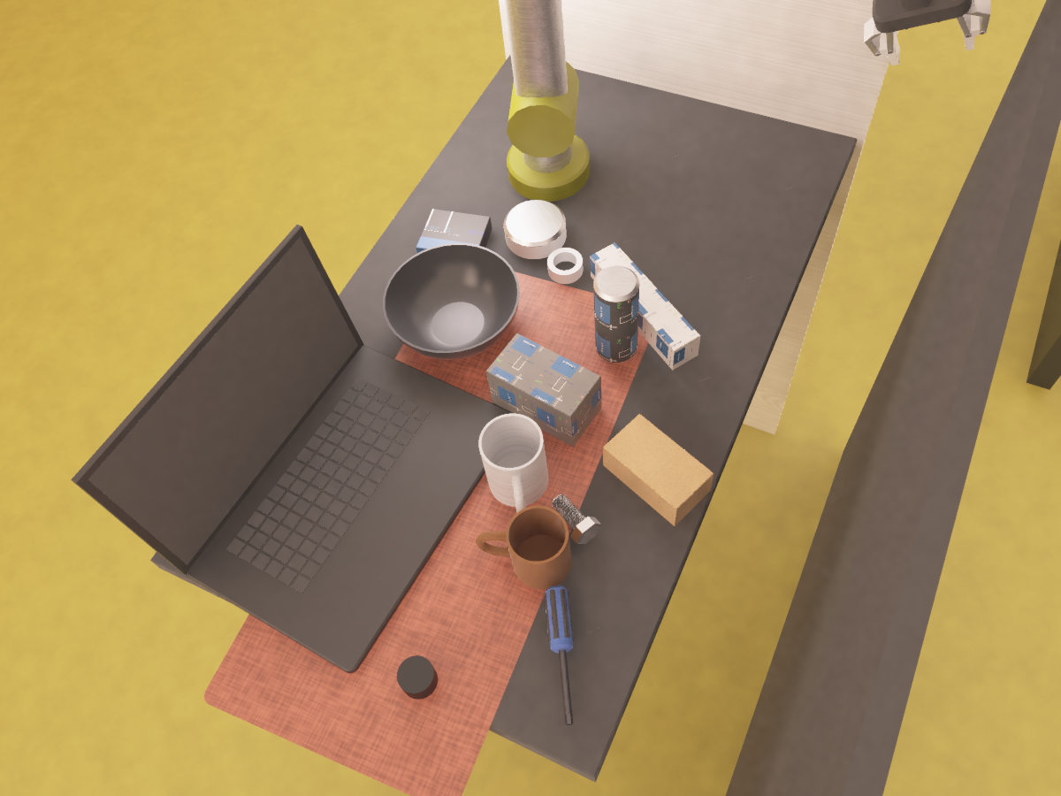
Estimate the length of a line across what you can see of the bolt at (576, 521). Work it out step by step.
Physical span: about 6.3 cm
Opposite edges: (554, 499), (592, 537)
Span in the image = sqrt((592 - 554)^2 + (537 - 499)^2) = 54 px
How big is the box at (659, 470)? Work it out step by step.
Physical span: about 11.8 cm
Opposite edges: (617, 434), (697, 502)
Span in the image = sqrt((697 - 617)^2 + (502 - 434)^2) = 105 px
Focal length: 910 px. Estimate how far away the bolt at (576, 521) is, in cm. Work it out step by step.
Depth = focal length * physical span / span in the image = 910 * 6.3 / 54 = 106.2 cm
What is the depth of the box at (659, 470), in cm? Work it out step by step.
Depth = focal length * physical span / span in the image = 910 * 11.8 / 105 = 102.3 cm
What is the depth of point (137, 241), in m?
2.53
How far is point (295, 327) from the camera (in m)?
1.05
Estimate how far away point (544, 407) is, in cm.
104.9
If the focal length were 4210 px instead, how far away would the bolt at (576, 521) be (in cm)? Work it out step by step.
Depth = focal length * physical span / span in the image = 4210 * 6.3 / 54 = 491.2 cm
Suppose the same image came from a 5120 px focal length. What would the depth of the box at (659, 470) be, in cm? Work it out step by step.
Depth = focal length * physical span / span in the image = 5120 * 11.8 / 105 = 575.4 cm
